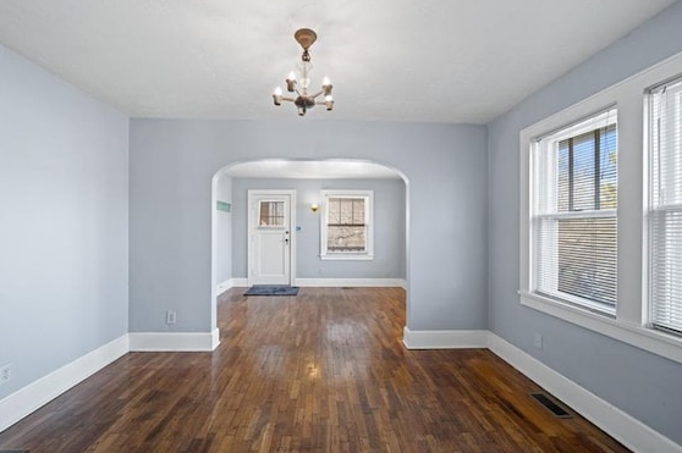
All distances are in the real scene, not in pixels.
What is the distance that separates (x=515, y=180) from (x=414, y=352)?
207 centimetres

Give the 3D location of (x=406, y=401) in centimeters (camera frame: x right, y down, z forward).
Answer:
(50, 136, 275)

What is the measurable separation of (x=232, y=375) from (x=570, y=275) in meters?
3.02

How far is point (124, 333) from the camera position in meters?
3.64

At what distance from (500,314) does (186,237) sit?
138 inches

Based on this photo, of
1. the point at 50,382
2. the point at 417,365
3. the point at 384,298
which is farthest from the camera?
the point at 384,298

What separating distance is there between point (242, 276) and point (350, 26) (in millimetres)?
6611

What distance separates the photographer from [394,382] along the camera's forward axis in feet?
10.1

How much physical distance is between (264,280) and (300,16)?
6.52 m

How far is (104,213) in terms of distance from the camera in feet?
10.9

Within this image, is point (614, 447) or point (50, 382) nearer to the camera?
point (614, 447)

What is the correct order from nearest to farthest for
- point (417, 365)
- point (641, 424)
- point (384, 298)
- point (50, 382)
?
point (641, 424)
point (50, 382)
point (417, 365)
point (384, 298)

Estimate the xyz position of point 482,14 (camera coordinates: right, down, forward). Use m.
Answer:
(0.79, -1.20, 2.00)

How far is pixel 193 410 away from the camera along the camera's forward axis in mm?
2535

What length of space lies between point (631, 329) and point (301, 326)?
139 inches

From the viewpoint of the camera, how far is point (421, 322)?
3.99 metres

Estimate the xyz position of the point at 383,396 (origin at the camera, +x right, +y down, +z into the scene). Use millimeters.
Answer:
(333, 1364, 2820)

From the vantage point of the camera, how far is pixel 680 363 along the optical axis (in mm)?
1924

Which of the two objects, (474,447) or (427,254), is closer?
(474,447)

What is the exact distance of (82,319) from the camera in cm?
301

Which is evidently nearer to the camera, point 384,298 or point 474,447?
point 474,447

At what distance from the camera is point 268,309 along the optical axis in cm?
573

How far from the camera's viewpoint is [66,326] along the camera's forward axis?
2816mm
